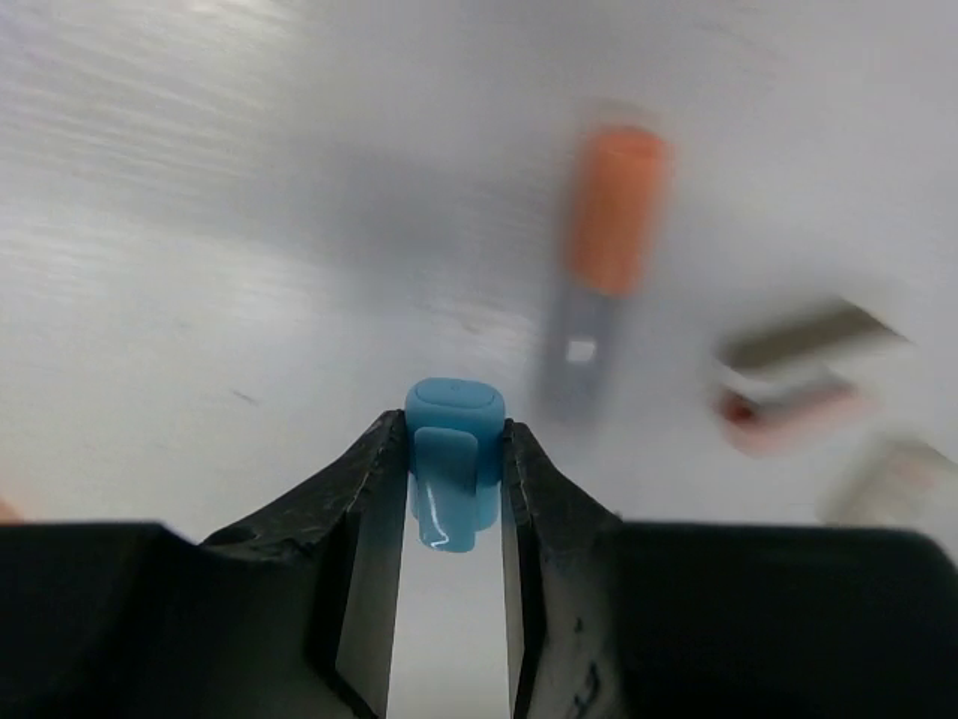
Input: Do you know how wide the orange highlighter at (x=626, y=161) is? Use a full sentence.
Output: The real-world width of the orange highlighter at (x=626, y=161) is close to 2.3 cm.
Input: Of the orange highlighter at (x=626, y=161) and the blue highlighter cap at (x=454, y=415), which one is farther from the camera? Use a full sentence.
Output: Of the pair the blue highlighter cap at (x=454, y=415) and the orange highlighter at (x=626, y=161), the one farther out is the orange highlighter.
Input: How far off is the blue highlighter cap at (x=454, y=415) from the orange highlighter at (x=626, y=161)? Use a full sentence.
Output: Between the orange highlighter at (x=626, y=161) and the blue highlighter cap at (x=454, y=415), the distance is 8.3 cm.
